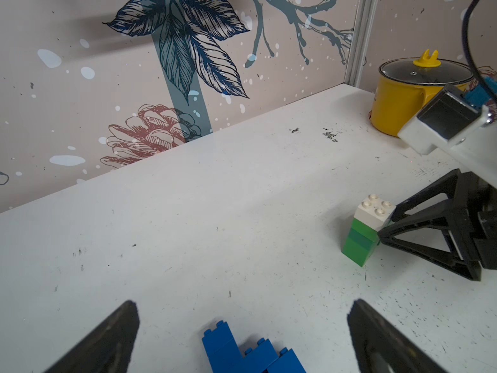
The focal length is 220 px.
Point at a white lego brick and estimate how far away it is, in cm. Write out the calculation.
Location: (374, 210)
Edge pixels: (366, 224), (382, 199)
Span in the image = √((382 - 366)² + (224 - 199)²) = 30 px
Physical span ≈ 3.6 cm
Depth = focal length · physical span / span in the image = 220 · 3.6 / 30 = 26.4 cm
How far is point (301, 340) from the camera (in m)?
0.254
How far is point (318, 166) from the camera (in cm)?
47.5
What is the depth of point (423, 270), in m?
0.294
